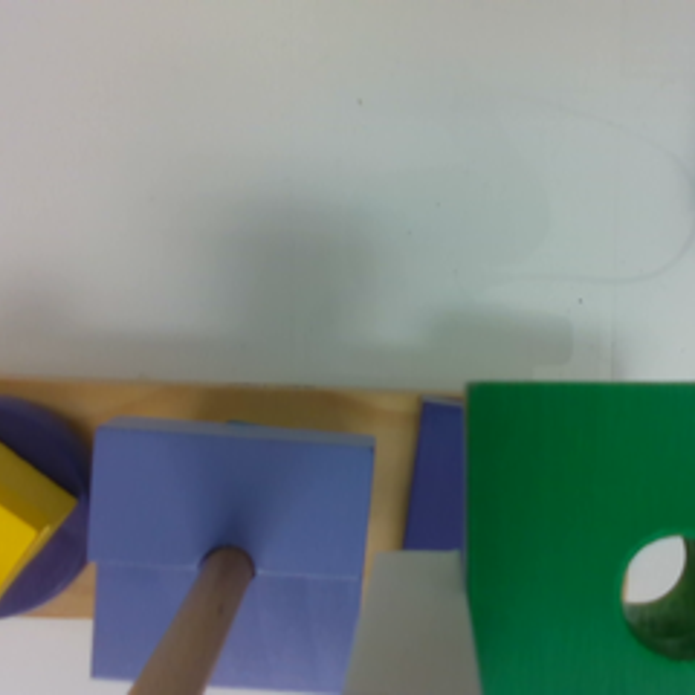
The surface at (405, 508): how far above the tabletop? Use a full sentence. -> Relative to the tabletop, the height of the surface at (405, 508) is 18 mm.
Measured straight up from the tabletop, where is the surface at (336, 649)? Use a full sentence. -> Relative to the tabletop, the height of the surface at (336, 649) is 76 mm.
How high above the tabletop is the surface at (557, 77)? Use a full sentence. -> Measured up from the tabletop, the surface at (557, 77) is at 0 mm.
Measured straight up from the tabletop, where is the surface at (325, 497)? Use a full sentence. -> Measured up from the tabletop, the surface at (325, 497) is at 87 mm.
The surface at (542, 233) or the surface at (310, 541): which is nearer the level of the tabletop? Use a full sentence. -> Of the surface at (542, 233) and the surface at (310, 541), the surface at (542, 233) is lower.
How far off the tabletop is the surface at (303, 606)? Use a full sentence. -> Measured up from the tabletop, the surface at (303, 606) is at 79 mm.
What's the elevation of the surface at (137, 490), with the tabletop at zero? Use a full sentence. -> Relative to the tabletop, the height of the surface at (137, 490) is 87 mm.
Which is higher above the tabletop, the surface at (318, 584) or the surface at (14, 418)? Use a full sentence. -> Of the surface at (318, 584) and the surface at (14, 418), the surface at (318, 584) is higher.
